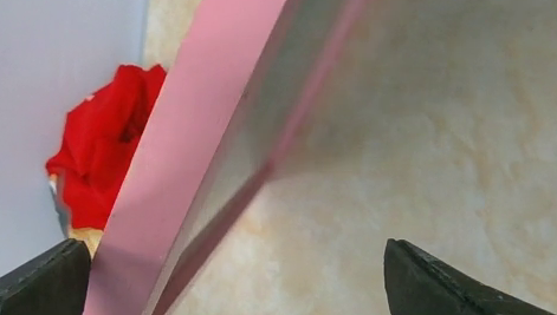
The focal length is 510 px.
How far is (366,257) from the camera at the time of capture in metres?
0.405

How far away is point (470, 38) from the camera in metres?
0.373

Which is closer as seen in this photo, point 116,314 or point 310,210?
point 116,314

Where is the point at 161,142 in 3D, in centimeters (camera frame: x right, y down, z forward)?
(-3.1, -0.4, 13.5)

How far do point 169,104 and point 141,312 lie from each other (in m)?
0.061

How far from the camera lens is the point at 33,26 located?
574mm

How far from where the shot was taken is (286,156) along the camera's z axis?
0.471 meters

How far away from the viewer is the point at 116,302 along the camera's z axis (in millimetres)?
144

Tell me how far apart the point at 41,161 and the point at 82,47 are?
14.8 cm

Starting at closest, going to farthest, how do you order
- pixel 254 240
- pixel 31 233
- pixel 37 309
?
pixel 37 309 → pixel 254 240 → pixel 31 233

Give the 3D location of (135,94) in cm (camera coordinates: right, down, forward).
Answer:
(-16.1, -7.0, 56.8)

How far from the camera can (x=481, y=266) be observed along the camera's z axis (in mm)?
347

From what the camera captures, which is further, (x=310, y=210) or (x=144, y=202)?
(x=310, y=210)

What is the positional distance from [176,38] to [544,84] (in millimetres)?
406

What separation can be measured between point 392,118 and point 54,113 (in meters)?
0.402

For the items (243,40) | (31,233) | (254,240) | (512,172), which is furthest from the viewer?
(31,233)

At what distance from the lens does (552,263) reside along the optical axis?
0.320 meters

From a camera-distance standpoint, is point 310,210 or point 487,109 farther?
point 310,210

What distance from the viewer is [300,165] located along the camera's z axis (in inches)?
18.09

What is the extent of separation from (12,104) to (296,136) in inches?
13.00

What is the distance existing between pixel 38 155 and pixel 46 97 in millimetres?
69

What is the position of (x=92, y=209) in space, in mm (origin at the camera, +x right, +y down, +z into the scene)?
(-197, 55, 525)

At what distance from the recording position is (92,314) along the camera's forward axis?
145mm
